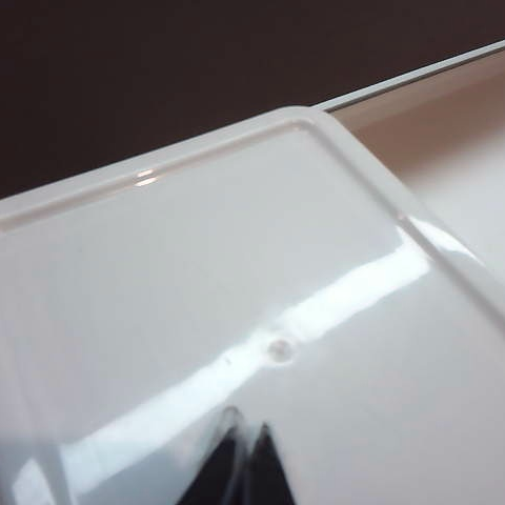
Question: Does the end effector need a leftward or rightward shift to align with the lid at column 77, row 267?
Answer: left

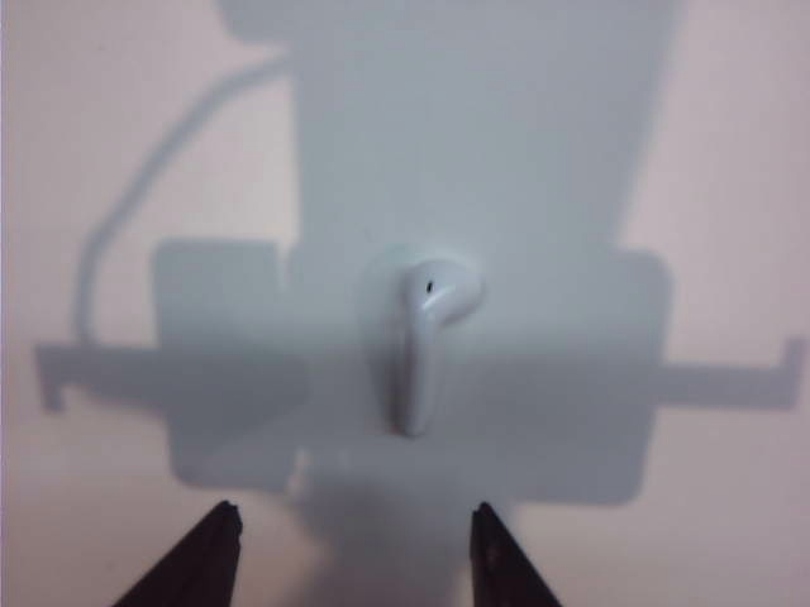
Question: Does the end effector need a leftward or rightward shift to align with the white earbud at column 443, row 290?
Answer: right

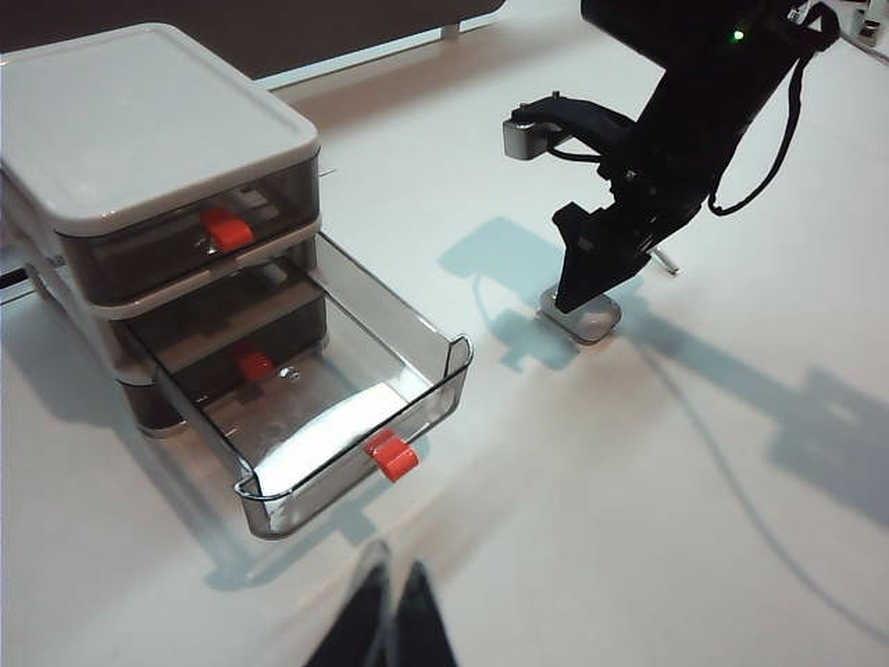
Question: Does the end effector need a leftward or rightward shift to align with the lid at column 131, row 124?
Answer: left

